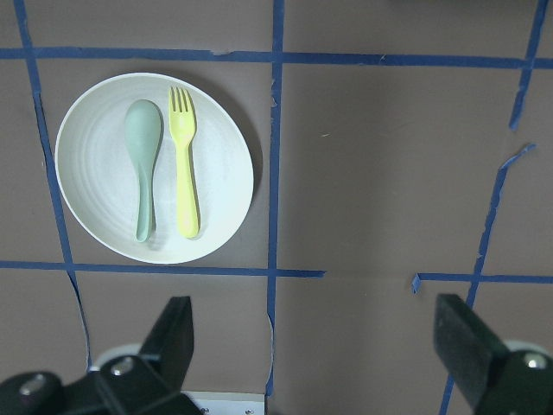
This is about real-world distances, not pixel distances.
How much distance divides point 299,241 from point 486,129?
22.5cm

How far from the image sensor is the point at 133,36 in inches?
14.97

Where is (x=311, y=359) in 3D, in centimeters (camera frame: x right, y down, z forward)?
(3.6, 19.6, 51.9)

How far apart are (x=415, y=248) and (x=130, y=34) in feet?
1.209

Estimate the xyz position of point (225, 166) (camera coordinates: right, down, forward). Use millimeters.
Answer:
(-61, -42, 424)

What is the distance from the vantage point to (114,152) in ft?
1.384

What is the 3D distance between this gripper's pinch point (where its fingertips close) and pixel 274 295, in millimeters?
333

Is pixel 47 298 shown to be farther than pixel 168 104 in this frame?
Yes

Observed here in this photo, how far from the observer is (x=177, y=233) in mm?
452

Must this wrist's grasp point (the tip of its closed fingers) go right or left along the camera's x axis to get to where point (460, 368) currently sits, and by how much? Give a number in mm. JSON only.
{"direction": "right", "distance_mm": 42}

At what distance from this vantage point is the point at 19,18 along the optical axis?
14.72 inches

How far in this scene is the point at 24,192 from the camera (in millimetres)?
442

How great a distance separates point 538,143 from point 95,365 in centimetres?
58.8

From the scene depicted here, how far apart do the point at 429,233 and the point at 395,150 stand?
10.6 cm

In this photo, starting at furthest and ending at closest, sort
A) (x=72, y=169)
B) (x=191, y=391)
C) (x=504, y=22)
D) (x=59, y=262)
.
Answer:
(x=191, y=391)
(x=59, y=262)
(x=72, y=169)
(x=504, y=22)

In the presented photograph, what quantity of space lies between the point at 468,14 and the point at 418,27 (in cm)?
4.6

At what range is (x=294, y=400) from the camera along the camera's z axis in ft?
1.792

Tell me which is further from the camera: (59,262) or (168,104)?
(59,262)

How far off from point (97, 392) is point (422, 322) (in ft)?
1.527

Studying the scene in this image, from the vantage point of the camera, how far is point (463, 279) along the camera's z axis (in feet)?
1.545

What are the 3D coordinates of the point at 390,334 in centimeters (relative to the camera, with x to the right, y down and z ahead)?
(13.2, 15.9, 50.1)

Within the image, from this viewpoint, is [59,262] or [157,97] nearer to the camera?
[157,97]

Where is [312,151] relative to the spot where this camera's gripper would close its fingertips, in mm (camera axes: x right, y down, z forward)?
(18, -95, 259)

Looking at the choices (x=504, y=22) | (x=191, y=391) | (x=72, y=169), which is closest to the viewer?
(x=504, y=22)

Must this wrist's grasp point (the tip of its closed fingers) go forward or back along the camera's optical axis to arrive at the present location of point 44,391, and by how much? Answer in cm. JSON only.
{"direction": "back", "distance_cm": 6.9}

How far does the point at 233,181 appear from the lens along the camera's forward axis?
42.5 cm

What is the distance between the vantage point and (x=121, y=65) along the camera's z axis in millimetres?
391
